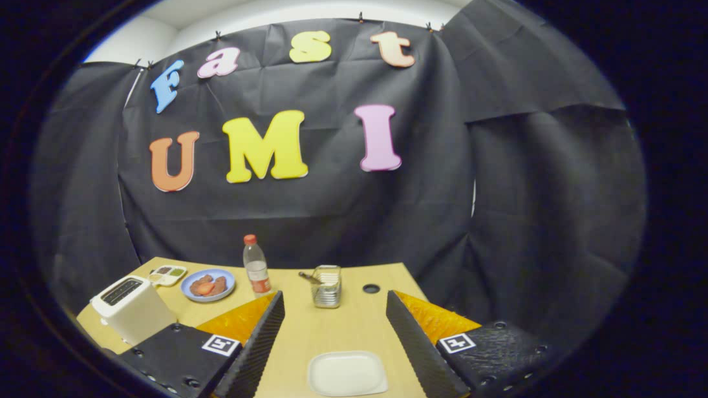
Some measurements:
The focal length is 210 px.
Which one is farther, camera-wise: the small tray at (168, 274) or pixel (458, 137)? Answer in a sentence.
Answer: Between the small tray at (168, 274) and pixel (458, 137), the more distant from the lens is pixel (458, 137).
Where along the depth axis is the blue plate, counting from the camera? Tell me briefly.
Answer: The depth at the blue plate is 0.506m.
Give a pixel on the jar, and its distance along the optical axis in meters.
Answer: (326, 286), 0.480m
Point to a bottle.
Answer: (256, 268)
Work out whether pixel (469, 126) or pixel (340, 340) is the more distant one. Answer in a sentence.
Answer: Of the two, pixel (469, 126) and pixel (340, 340), the farther is pixel (469, 126).
